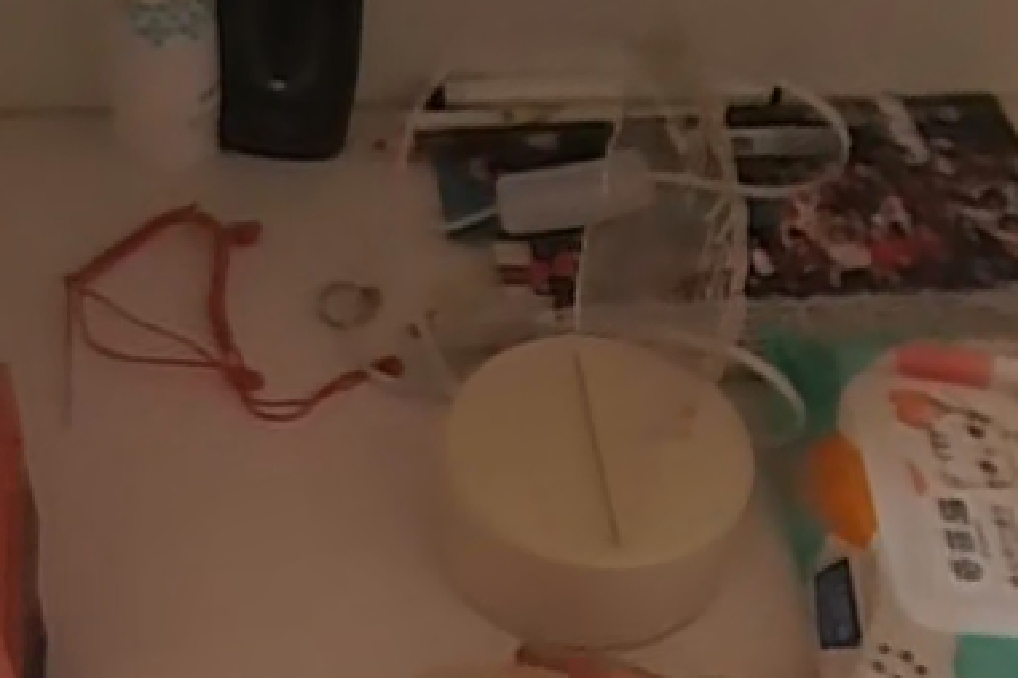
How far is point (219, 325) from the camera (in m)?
0.539
